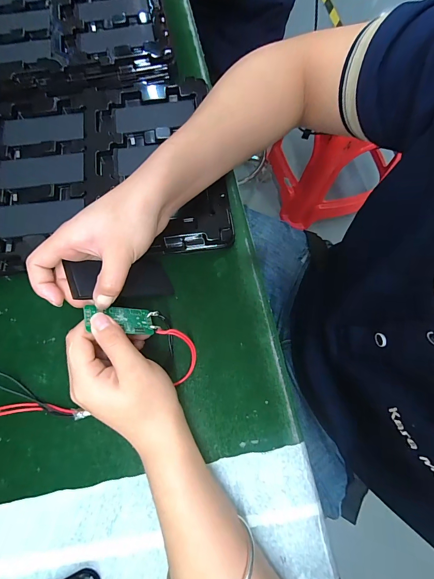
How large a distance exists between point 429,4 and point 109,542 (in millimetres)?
465

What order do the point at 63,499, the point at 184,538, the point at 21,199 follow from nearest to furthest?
the point at 184,538
the point at 63,499
the point at 21,199

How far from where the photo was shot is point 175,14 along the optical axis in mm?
415

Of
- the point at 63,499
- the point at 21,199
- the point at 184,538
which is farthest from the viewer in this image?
the point at 21,199

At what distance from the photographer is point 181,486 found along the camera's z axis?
19.7 centimetres

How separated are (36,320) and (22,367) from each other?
0.146 ft

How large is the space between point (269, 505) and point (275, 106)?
343 millimetres

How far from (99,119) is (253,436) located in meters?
0.368

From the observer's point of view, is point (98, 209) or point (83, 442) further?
point (83, 442)

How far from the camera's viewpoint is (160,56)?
0.354 meters

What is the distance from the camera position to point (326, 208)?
105.2cm

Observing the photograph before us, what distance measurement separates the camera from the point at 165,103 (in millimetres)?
346

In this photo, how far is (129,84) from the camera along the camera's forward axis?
34.9 centimetres

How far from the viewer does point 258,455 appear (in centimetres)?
25.8

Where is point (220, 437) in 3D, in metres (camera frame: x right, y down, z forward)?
(0.002, 0.126, 0.261)

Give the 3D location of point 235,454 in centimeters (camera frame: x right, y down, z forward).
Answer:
(1.4, 13.7, 25.8)

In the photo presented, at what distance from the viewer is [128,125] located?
0.337 metres

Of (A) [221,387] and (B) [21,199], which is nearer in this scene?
(A) [221,387]

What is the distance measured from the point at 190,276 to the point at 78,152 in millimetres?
189

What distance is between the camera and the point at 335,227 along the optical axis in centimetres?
110.1

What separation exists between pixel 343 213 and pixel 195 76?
84.3 cm

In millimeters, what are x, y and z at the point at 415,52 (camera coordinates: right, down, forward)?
(134, -162, 212)

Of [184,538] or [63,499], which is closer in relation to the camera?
[184,538]
